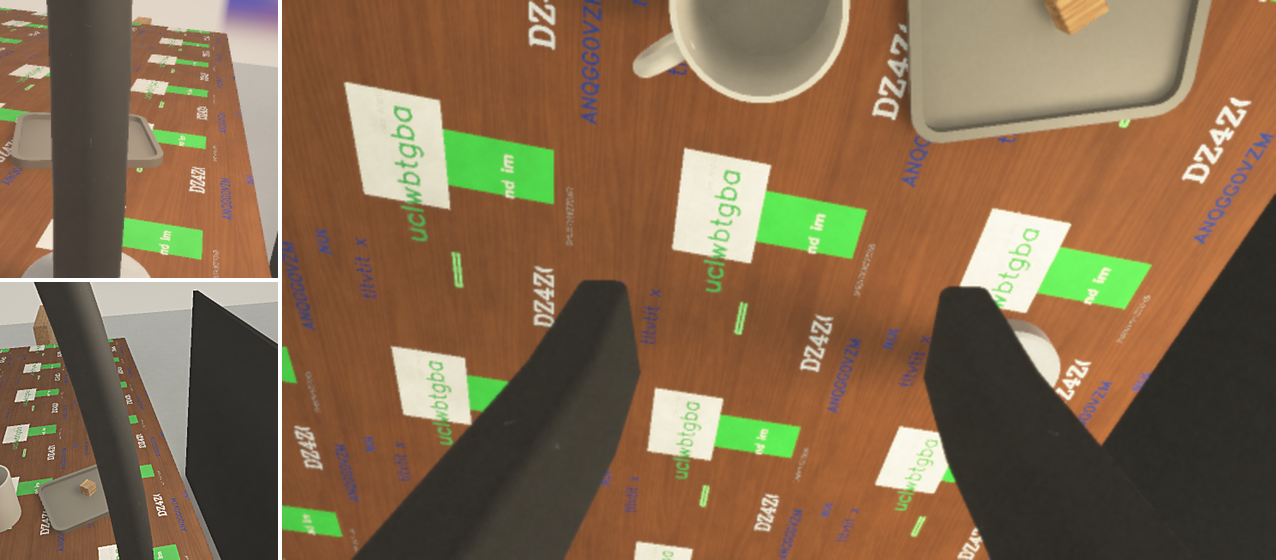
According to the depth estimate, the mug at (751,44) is 37.0 centimeters from the camera.
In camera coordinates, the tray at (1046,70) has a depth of 37.6 centimeters.
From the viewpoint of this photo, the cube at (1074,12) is 33.8 centimeters away.
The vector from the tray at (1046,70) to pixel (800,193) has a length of 17.3 centimeters.
